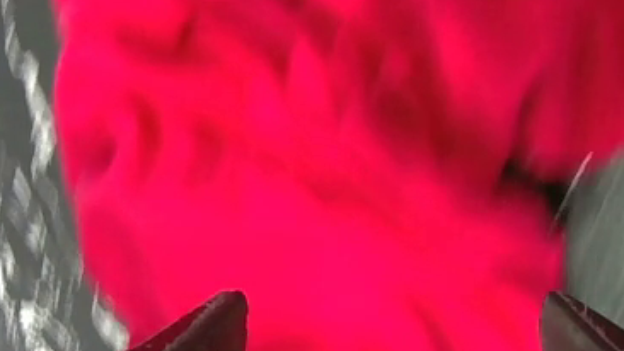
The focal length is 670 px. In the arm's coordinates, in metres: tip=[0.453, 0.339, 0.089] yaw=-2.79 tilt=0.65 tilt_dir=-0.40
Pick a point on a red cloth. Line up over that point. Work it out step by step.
Red cloth: at (336, 12)
Going straight down, the gripper lands at: (505, 194)
Gap right in the image ≈ -0.059 m
Gap up in the image ≈ 0.050 m
Image right, in the arm's axes = (cos(yaw), sin(yaw)) = (cos(-2.79), sin(-2.79)) = (-0.939, -0.344)
Image up, in the arm's axes = (-sin(yaw), cos(yaw)) = (0.344, -0.939)
Move = gap right × image right + gap up × image up = -0.059 × (-0.939, -0.344) + 0.050 × (0.344, -0.939) = (0.073, -0.027) m
Target = tip + move = (0.453, 0.339) + (0.073, -0.027) = (0.526, 0.312) m
Length of the move = √(0.073² + (-0.027)²) = 0.078 m
Lined up to begin with (within 0.02 m)? 0.078 ≥ 0.02, so no
